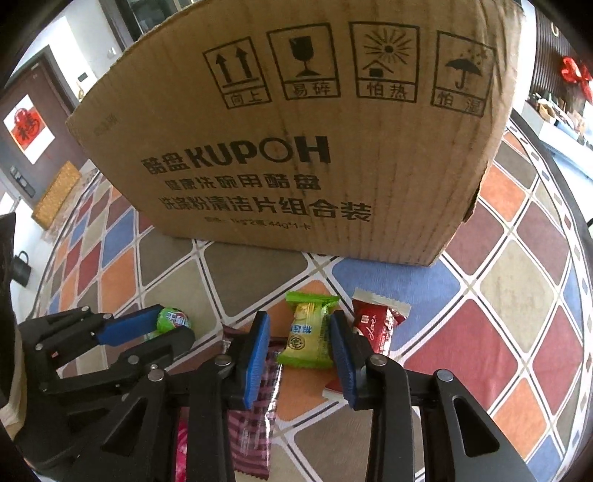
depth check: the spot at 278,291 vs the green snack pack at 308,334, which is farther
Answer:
The spot at 278,291.
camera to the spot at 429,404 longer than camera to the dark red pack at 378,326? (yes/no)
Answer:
No.
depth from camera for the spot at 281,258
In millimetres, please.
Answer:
~161mm.
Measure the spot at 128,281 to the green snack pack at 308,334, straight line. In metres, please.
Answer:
~0.194m.
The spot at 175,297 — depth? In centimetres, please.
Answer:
~16.4cm.
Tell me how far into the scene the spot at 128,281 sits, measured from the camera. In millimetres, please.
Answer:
~186mm.
